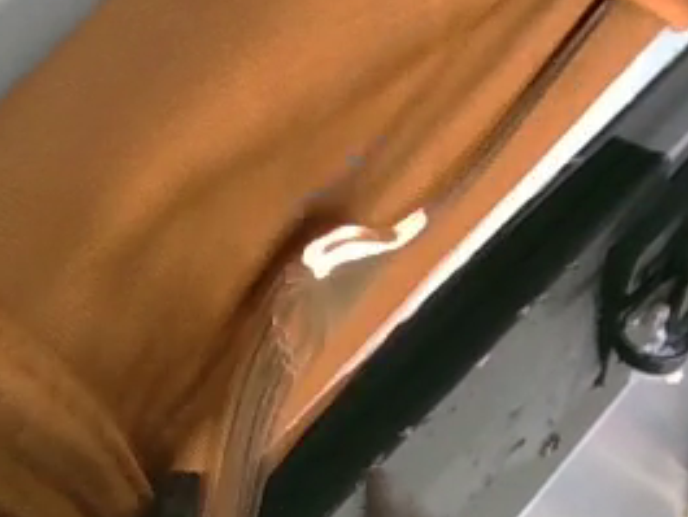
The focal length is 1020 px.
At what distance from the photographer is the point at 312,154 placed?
0.444ft

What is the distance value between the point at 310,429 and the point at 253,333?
110 mm

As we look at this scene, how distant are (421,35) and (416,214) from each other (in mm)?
38

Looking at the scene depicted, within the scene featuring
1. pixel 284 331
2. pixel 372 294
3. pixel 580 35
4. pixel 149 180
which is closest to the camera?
pixel 149 180

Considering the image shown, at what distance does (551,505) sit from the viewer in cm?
41.1

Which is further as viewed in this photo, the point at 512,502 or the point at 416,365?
the point at 512,502

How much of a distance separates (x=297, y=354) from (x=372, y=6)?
5.3 centimetres

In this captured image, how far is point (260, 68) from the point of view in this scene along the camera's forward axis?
0.374ft

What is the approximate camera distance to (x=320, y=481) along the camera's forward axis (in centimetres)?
24.2

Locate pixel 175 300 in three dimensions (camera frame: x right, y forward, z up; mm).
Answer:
(-20, 117, -5)

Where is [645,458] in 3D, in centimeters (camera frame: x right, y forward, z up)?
(15.7, 53.0, -10.5)

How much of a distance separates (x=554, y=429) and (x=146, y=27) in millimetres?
272

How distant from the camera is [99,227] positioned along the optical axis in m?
0.10

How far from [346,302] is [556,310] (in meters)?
0.15

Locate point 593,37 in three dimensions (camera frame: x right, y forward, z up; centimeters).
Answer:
(4.6, 19.6, 4.0)

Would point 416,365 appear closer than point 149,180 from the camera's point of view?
No

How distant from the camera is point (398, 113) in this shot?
15.3 cm

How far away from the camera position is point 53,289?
3.80 inches

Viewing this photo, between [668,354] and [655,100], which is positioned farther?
[668,354]

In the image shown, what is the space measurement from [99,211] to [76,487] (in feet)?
0.10

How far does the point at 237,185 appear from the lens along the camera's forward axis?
0.12 metres

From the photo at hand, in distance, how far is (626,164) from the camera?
31.9cm

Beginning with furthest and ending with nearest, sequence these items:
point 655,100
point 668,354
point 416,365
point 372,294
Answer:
point 668,354
point 655,100
point 416,365
point 372,294
